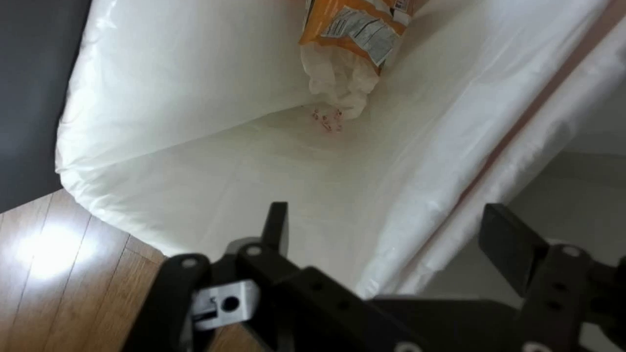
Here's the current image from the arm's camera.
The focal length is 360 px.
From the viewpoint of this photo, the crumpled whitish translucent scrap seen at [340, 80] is 608 millimeters away.
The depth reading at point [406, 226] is 258 millimeters.
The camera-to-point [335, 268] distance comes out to 320 millimeters.
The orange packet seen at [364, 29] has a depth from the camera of 516 millimeters.
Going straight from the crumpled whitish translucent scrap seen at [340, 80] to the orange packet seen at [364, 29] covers 108 millimeters.
